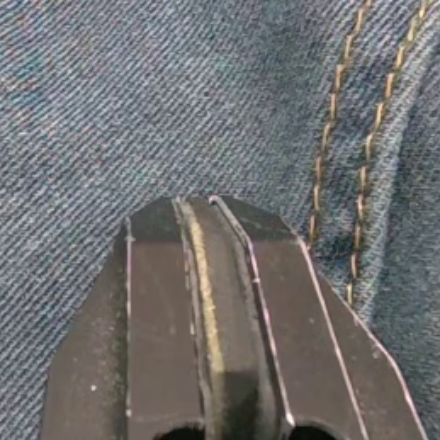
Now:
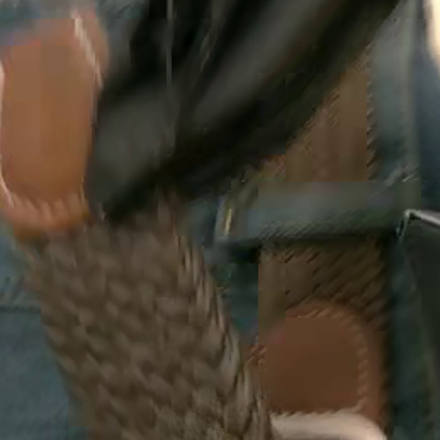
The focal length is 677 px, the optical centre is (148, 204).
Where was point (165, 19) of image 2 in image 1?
out of view
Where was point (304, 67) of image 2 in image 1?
out of view
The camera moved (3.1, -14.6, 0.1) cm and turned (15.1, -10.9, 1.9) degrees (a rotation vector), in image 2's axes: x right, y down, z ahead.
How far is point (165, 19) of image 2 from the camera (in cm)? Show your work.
In image 1: out of view, so can't triangulate
Depth by eye ~ 11.6 cm
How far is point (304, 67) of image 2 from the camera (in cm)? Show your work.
In image 1: out of view, so can't triangulate
Depth by eye ~ 10.6 cm
